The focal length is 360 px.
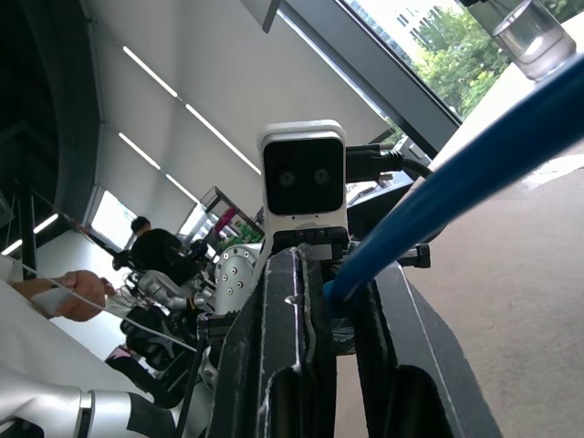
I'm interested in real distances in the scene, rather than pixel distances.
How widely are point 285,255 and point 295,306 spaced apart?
17 mm

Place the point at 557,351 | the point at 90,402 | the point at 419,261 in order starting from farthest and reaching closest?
the point at 90,402, the point at 557,351, the point at 419,261

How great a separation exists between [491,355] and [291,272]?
0.262 meters

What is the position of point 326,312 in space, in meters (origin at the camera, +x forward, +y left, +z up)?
(0.067, -0.007, -0.018)

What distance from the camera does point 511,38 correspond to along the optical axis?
48.2 cm

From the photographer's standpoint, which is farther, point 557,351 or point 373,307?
point 557,351

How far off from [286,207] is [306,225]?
0.015 metres

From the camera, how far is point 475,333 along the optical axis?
0.970 feet

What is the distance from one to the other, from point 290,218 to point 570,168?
0.312m

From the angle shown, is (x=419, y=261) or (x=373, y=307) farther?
(x=419, y=261)

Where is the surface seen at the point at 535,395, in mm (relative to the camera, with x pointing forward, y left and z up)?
(223, -155, -111)

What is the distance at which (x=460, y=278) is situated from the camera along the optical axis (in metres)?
0.363

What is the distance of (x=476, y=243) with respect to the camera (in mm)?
382

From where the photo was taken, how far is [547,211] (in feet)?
1.077

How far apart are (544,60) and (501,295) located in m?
0.366

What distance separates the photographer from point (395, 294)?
0.069 metres

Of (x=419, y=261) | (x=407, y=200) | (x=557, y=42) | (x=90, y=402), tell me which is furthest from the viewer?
(x=557, y=42)

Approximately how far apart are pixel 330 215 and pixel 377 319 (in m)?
0.130

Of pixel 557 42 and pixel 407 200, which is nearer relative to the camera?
pixel 407 200

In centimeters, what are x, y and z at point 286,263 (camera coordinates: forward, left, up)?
(7.9, 0.0, -1.0)

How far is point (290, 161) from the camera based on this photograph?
179mm

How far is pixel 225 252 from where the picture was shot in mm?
315

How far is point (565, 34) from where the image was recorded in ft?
1.501
